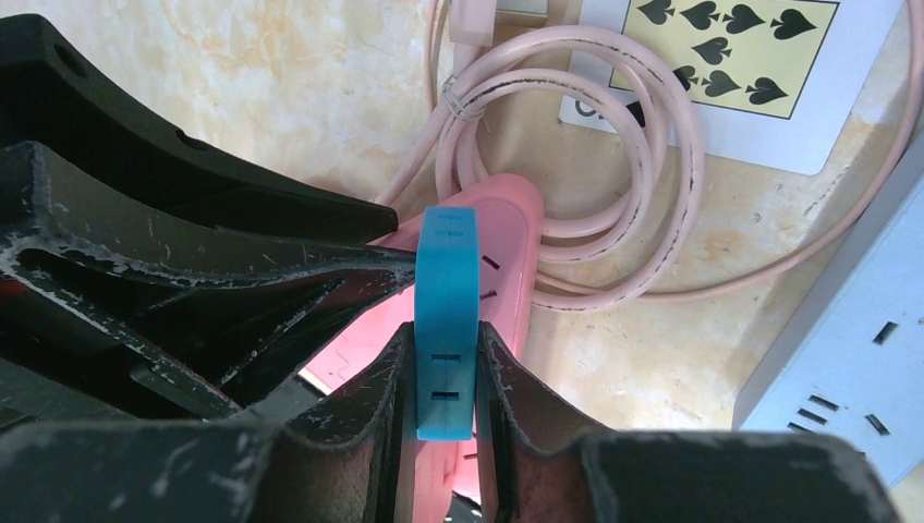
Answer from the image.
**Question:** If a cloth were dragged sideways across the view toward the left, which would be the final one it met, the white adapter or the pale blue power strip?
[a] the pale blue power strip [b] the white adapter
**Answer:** [a] the pale blue power strip

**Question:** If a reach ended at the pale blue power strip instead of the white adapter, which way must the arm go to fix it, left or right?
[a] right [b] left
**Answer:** [a] right

